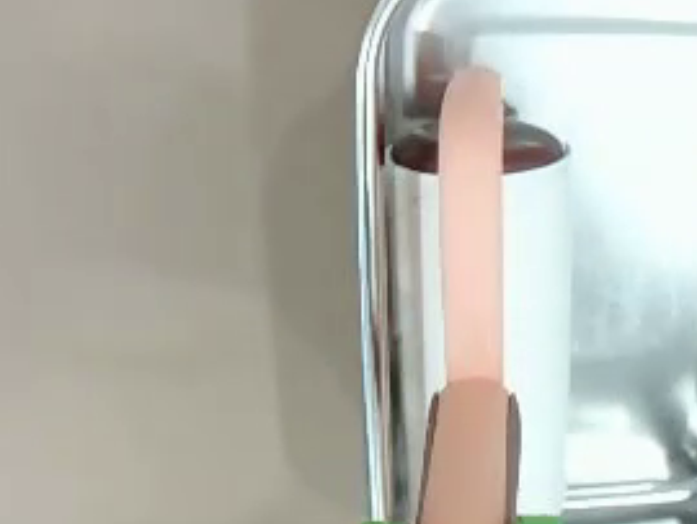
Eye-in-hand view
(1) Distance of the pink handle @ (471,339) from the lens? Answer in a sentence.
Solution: Looking through the camera, the pink handle @ (471,339) is about 184 millimetres away.
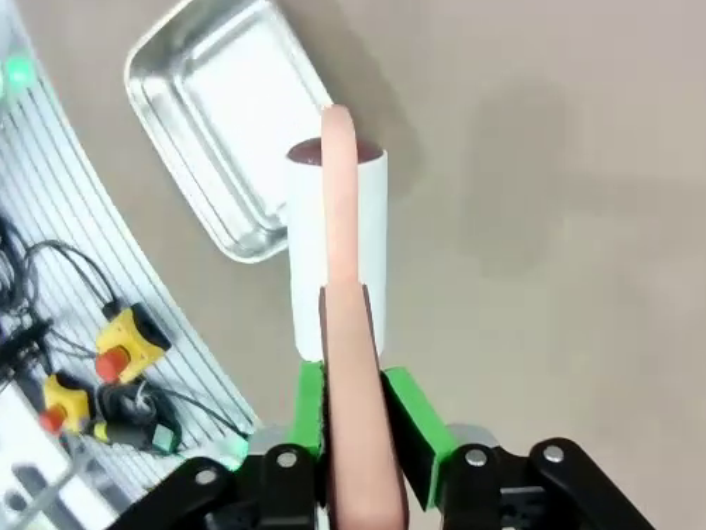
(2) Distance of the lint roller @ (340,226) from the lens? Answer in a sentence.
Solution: Looking through the camera, the lint roller @ (340,226) is about 178 millimetres away.
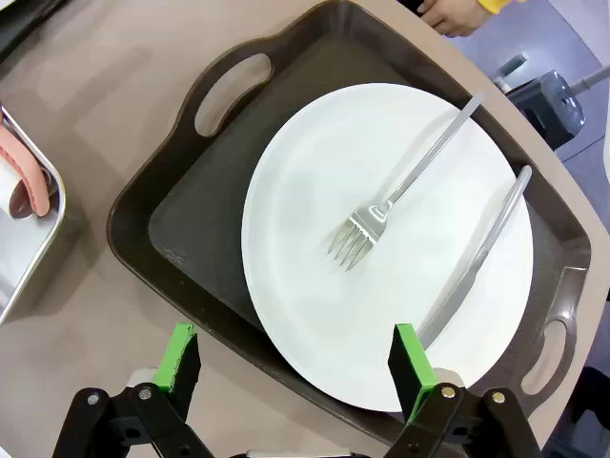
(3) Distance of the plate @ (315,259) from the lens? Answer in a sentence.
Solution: Looking through the camera, the plate @ (315,259) is about 244 millimetres away.
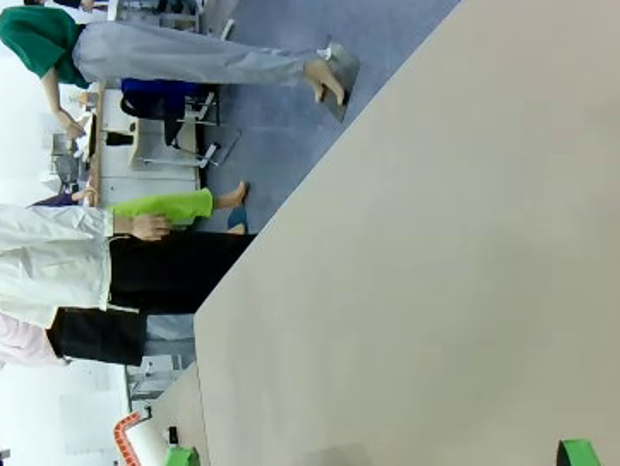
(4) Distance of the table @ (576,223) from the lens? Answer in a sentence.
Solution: Looking through the camera, the table @ (576,223) is about 375 millimetres away.
